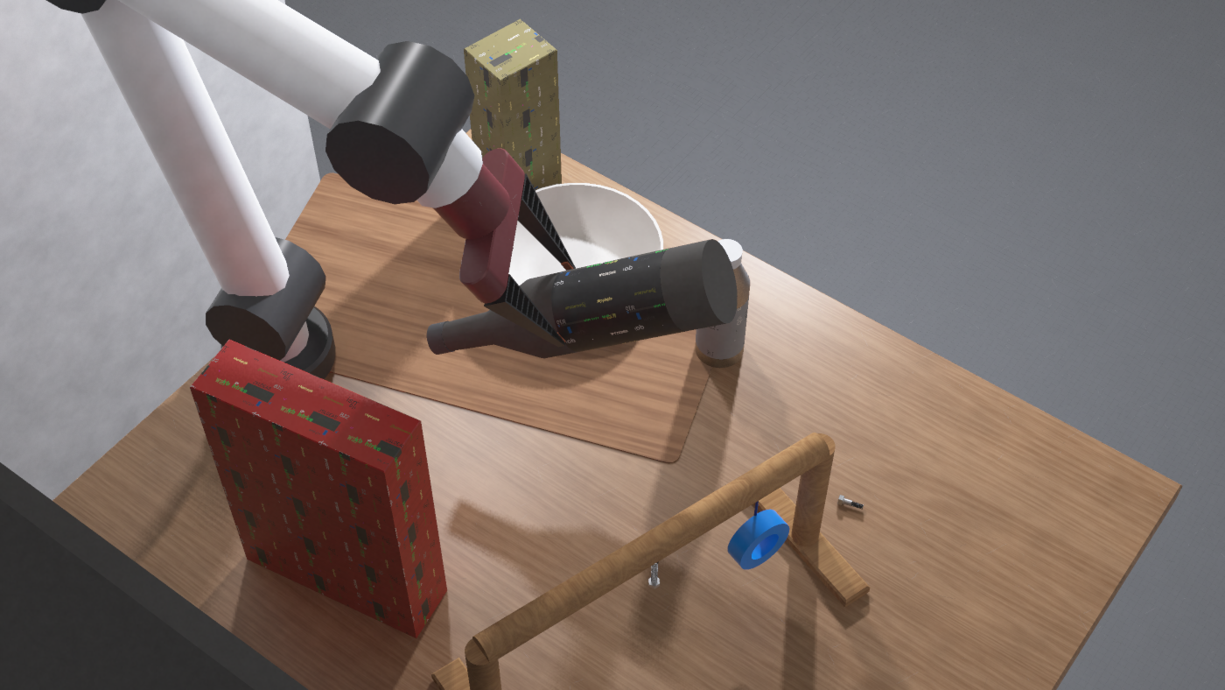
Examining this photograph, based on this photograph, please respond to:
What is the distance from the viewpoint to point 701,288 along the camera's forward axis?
1.44 metres

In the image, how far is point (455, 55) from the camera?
3.27 metres

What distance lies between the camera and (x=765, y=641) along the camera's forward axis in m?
1.55

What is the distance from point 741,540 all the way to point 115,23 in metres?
0.70

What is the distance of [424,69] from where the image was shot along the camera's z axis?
130.5 cm

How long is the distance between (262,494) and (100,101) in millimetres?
685

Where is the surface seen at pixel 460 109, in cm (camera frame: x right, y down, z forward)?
(-12.1, -18.8, 132.5)

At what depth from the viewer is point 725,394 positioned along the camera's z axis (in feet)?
5.68

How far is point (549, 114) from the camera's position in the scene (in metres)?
1.81

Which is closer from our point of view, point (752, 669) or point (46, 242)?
point (752, 669)

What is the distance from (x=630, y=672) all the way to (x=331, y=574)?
29.1 centimetres

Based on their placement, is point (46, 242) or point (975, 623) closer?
point (975, 623)

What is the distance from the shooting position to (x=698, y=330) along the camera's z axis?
172.7 cm

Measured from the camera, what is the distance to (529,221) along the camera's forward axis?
1.49 metres

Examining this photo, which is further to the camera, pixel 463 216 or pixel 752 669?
pixel 752 669

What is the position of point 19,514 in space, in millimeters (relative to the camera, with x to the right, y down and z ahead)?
(-398, 114, 1113)

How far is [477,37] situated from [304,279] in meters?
1.73

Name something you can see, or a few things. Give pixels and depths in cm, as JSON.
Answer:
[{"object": "bottle", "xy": [610, 304], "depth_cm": 147.4}]
